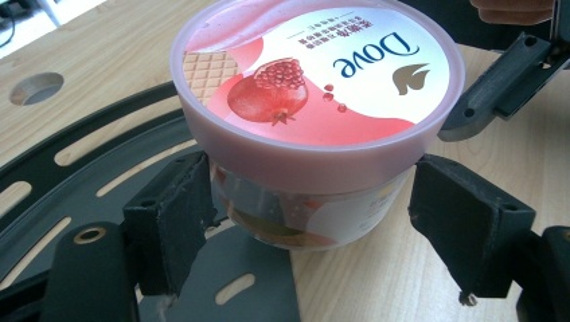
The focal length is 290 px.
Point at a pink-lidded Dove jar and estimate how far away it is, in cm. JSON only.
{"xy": [319, 81], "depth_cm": 8.1}
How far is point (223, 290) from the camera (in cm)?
16.9
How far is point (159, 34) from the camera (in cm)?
33.8
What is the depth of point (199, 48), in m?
0.089
